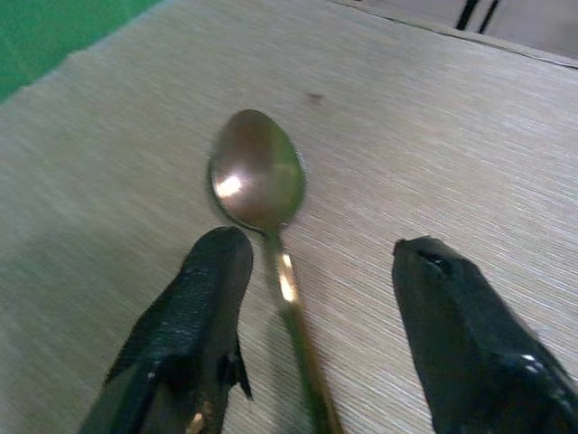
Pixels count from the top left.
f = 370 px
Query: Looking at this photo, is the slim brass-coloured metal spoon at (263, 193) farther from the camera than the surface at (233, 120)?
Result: No
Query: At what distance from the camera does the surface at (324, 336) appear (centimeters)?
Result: I'd estimate 13.5 cm.
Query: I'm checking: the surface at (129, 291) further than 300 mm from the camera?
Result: No
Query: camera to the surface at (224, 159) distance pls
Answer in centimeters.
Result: About 17.0 cm.
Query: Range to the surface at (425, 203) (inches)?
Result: 6.6 in.
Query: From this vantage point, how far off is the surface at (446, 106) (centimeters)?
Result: Around 20.3 cm.
